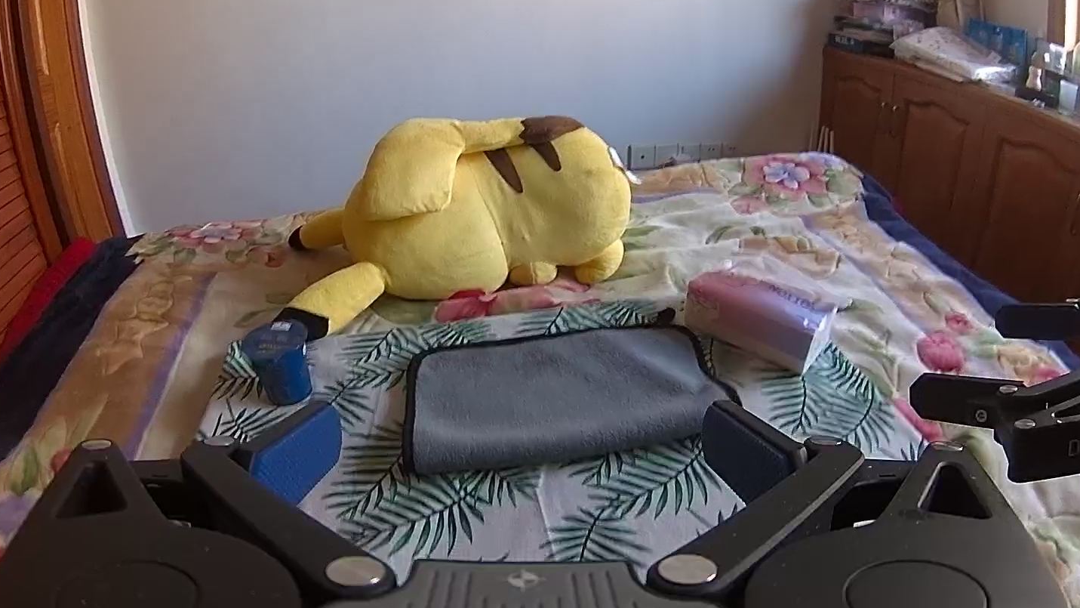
Q: If the arm must grab whichever item is horizontally nearer the left edge of the image, which does it take, the yellow plush toy seen at (490, 229) or the pink tissue pack seen at (762, 319)?
A: the yellow plush toy
Q: To stack the yellow plush toy seen at (490, 229) on top of the pink tissue pack seen at (762, 319), which way across the picture must the yellow plush toy seen at (490, 229) be moved, right or left?
A: right
Q: Which way must the camera pan, left or right, for the small blue container seen at (283, 361) to arrive at the middle of the frame?
A: left
